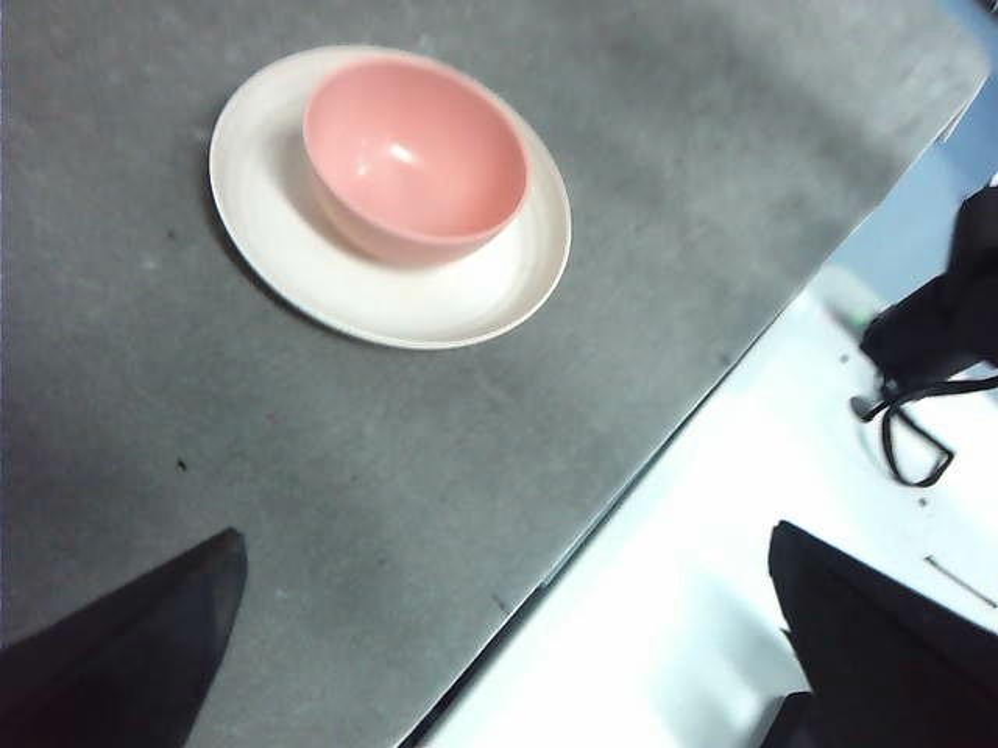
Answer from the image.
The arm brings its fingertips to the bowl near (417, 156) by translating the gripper 5.8 cm left, 4.5 cm up and 34.4 cm forward.
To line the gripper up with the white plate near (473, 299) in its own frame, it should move 2.3 cm left and 3.1 cm down.
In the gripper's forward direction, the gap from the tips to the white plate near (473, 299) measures 29.2 cm.
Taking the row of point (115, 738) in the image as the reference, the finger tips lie above it.
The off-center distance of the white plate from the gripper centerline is 2.3 cm left.
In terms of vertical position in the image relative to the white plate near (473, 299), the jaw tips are further down.
